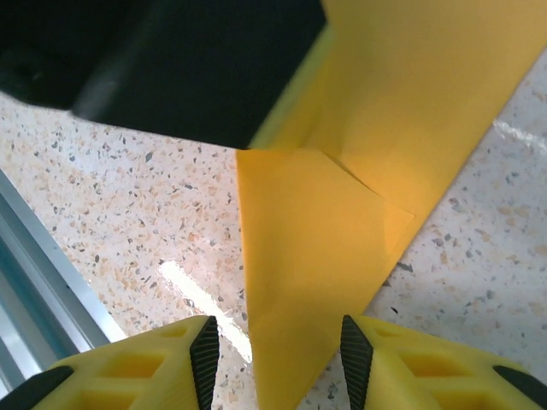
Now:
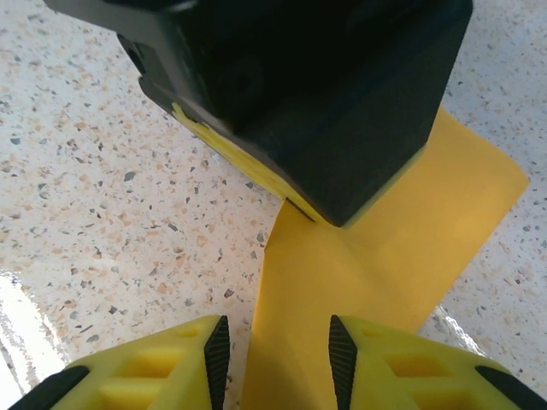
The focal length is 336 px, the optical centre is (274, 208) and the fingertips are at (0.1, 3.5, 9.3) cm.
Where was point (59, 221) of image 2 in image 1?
[112, 207]
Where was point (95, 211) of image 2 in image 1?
[132, 192]
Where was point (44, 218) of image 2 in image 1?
[103, 208]
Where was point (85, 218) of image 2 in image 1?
[127, 200]
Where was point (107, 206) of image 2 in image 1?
[138, 185]
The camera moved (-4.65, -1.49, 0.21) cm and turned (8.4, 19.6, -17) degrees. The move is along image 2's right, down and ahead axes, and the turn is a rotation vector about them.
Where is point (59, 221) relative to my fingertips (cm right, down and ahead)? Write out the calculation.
In image 1: (112, 207)
Lens distortion: small
Corrected for the turn = (112, 207) rotated by (-8.4, -19.6, 17) degrees = (-62, 182)
Parallax in x = -62 − 59 = -121 px
Pixels from centre = -62 − 274 = -336 px
Depth = (focal length × move right − pixels from centre × move ahead) / parallax = (336 × (-4.65) − (-336) × 0.21) / (-121) = (-1562.4 − (-70.56)) / (-121) = -1491.84 / (-121) = 12.3 cm
Right of the camera = (x − centre x) × depth / focal length = (59 − 274) × 12.3 / 336 = -7.9 cm
Down from the camera = (y − centre y) × depth / focal length = (221 − 208) × 12.3 / 336 = 0.5 cm
Offset = (right, down, depth) − fingertips = (-7.9, 0.5, 12.3) − (0.1, 3.5, 9.3) = (-8.0, -3.0, 3.0) cm
Would the fingertips close on that exact spot? no
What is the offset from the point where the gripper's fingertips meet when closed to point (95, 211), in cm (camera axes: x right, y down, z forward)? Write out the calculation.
In image 1: (132, 192)
Lens distortion: small
Corrected for the turn = (132, 192) rotated by (-8.4, -19.6, 17) degrees = (-24, 173)
Parallax in x = -24 − 95 = -119 px
Pixels from centre = -24 − 274 = -298 px
Depth = (focal length × move right − pixels from centre × move ahead) / parallax = (336 × (-4.65) − (-298) × 0.21) / (-119) = (-1562.4 − (-62.58)) / (-119) = -1499.82 / (-119) = 12.6 cm
Right of the camera = (x − centre x) × depth / focal length = (95 − 274) × 12.6 / 336 = -6.7 cm
Down from the camera = (y − centre y) × depth / focal length = (211 − 208) × 12.6 / 336 = 0.1 cm
Offset = (right, down, depth) − fingertips = (-6.7, 0.1, 12.6) − (0.1, 3.5, 9.3) = (-6.8, -3.4, 3.3) cm
Would the fingertips close on that exact spot? no
